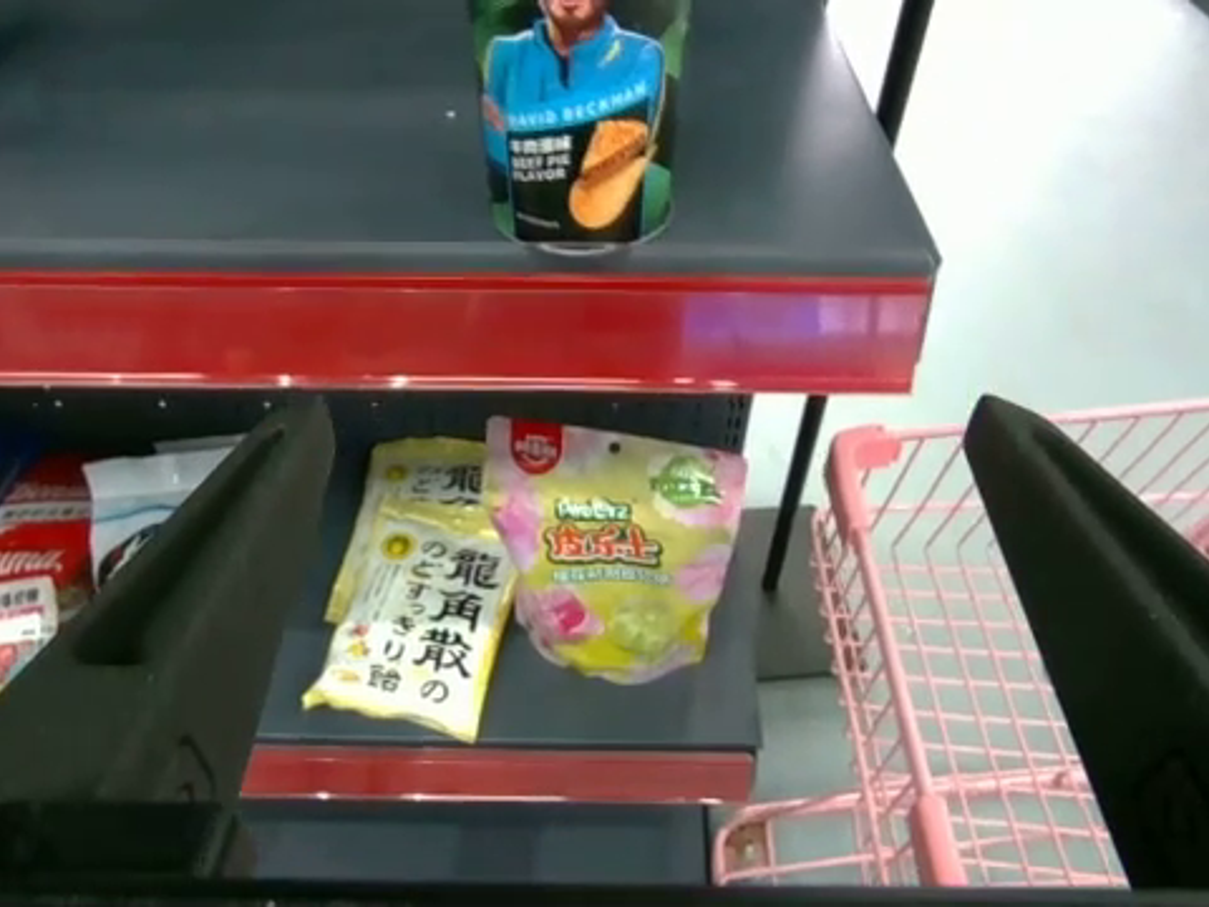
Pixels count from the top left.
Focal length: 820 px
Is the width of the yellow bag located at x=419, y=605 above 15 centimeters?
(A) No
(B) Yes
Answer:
A
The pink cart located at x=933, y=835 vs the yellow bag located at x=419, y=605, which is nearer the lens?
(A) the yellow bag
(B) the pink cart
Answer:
B
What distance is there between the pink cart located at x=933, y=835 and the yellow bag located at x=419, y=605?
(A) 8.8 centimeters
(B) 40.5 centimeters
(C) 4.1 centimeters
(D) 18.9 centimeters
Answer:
B
